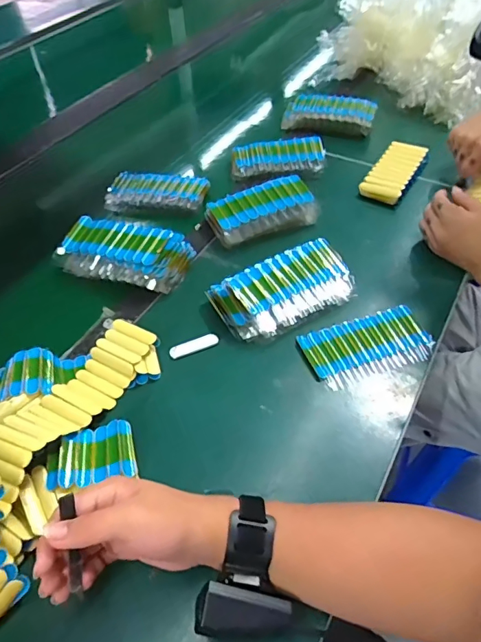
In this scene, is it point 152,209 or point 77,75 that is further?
point 77,75

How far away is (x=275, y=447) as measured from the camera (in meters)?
0.491

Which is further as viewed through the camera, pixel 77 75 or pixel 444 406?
pixel 77 75

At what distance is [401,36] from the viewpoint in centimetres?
88.8

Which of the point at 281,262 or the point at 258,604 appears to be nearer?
the point at 258,604

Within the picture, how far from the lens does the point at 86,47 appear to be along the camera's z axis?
1.944 meters

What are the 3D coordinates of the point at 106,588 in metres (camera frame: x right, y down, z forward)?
(-0.120, 0.240, 0.409)

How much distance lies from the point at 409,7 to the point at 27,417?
3.102 ft

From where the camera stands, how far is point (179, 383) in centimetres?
53.9

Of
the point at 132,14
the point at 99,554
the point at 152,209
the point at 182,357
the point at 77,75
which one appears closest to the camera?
the point at 99,554

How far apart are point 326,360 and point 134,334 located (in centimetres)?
23.1

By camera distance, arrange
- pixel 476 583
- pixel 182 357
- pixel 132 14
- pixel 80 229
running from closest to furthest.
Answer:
pixel 476 583
pixel 182 357
pixel 80 229
pixel 132 14

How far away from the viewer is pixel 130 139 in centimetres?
195.3

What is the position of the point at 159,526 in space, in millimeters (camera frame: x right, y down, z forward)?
(-61, 153, 341)

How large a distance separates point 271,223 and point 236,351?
0.713 feet

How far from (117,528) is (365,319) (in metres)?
0.381

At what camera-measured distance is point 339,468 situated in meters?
0.469

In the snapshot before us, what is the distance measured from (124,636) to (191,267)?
17.14 inches

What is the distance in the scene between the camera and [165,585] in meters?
0.403

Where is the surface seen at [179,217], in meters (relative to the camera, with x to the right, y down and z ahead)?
(-0.099, -0.167, 0.737)

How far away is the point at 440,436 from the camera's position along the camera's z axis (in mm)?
803

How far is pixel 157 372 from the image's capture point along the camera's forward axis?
539mm

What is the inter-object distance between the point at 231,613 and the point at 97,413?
0.797ft
